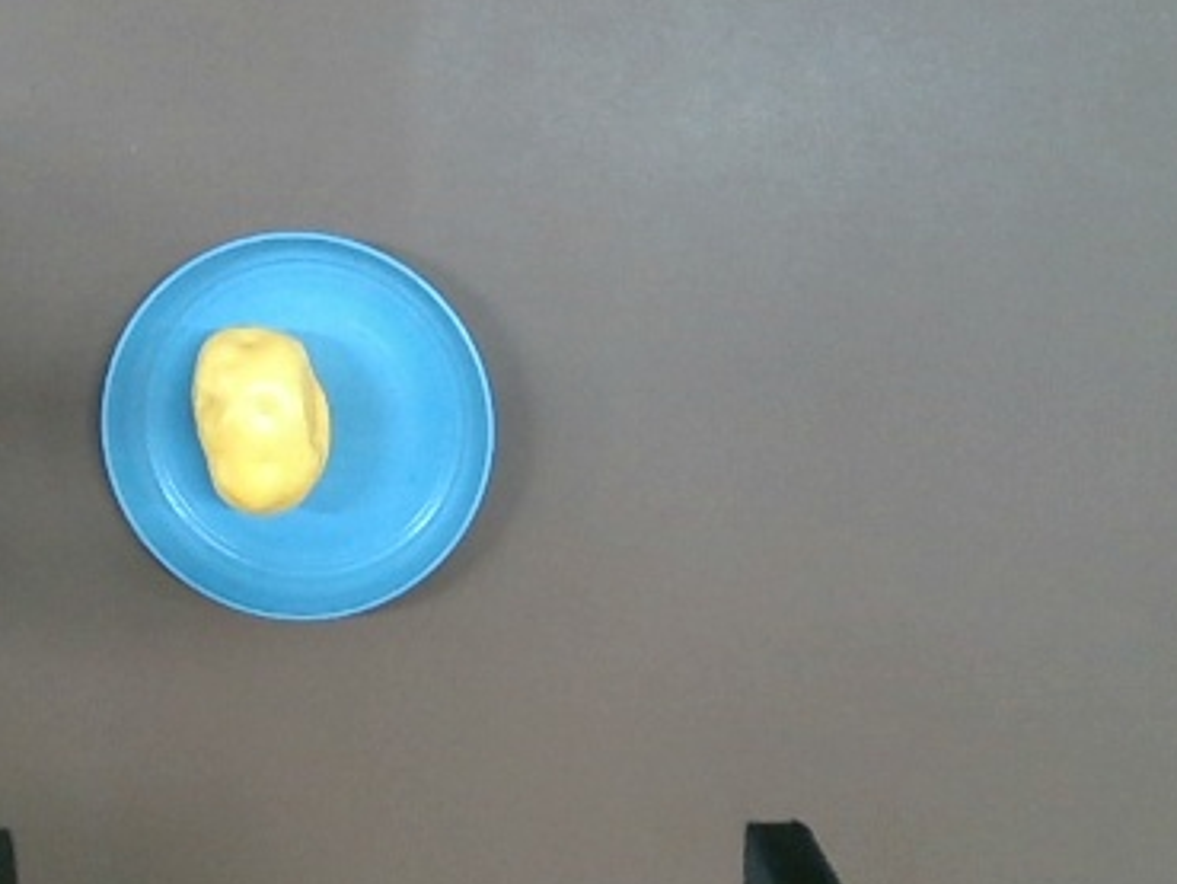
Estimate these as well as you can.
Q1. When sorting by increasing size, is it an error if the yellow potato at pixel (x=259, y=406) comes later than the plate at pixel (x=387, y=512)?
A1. yes

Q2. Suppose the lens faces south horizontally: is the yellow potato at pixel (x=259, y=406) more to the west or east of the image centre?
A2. east

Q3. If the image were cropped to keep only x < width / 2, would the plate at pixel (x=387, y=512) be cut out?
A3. no

